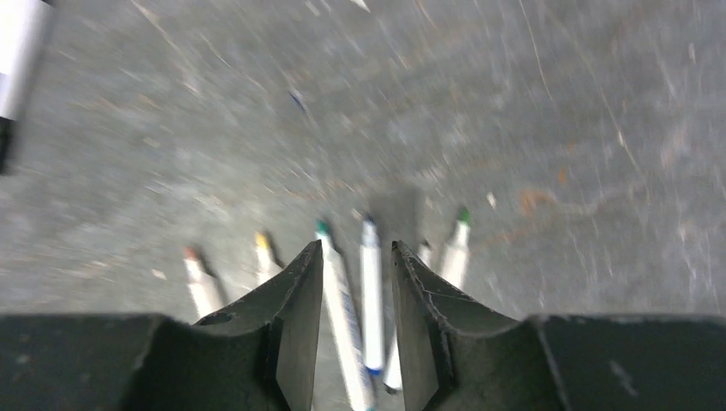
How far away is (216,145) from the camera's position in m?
0.202

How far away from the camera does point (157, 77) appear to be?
20.1 cm

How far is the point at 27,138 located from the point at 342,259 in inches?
7.51

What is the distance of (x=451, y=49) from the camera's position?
191 millimetres

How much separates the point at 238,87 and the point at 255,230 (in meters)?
0.078

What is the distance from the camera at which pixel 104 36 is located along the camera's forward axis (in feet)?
0.657

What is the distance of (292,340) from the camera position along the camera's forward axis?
0.081 meters

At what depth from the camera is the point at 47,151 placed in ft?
0.681

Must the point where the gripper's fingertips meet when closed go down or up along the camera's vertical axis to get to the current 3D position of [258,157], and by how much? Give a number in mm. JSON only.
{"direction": "up", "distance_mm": 44}

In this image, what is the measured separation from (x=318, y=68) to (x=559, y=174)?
13.9 cm

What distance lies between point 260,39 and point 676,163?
0.227 m

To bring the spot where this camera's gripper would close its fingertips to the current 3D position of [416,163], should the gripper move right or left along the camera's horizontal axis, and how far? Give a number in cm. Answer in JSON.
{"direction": "right", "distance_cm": 3.1}

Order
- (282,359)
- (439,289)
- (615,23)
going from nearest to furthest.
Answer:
(282,359), (439,289), (615,23)

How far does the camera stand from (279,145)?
0.200 meters

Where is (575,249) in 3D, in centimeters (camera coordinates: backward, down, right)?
(-19.6, 2.3, 11.4)

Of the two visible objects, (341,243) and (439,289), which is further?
(341,243)

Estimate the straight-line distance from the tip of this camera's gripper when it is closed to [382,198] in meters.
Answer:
0.056

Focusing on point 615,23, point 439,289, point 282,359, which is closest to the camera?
point 282,359

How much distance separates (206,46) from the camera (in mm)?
198

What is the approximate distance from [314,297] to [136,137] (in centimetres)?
15.6

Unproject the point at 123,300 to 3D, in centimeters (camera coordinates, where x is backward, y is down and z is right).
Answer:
(-21.2, 5.4, -13.7)

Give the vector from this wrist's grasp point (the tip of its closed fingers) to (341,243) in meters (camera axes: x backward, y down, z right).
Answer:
(-0.053, 0.003, -0.009)

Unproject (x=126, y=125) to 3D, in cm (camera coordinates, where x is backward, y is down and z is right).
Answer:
(-20.4, -4.5, -13.0)

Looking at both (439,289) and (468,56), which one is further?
(468,56)

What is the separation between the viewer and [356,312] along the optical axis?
203 mm

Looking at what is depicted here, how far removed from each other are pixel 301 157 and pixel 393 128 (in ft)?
0.168

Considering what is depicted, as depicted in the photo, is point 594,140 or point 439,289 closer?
point 439,289
